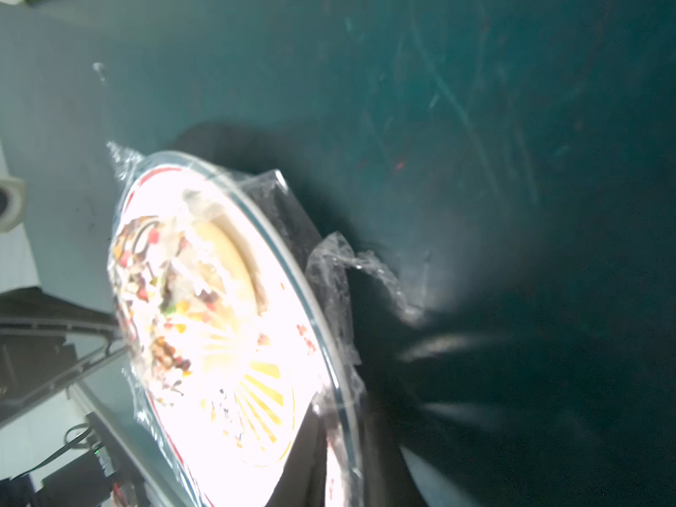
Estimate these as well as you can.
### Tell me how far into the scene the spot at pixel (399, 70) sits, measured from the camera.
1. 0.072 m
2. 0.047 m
1

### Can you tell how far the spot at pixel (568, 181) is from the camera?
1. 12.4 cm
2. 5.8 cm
2

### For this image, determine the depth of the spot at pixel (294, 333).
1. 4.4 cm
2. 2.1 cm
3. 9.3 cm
3

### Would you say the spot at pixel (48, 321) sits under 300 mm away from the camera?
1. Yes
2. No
1

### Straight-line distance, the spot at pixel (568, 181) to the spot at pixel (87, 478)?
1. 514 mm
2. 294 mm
1

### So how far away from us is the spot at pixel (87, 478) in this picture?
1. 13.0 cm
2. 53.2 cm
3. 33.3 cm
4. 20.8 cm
3

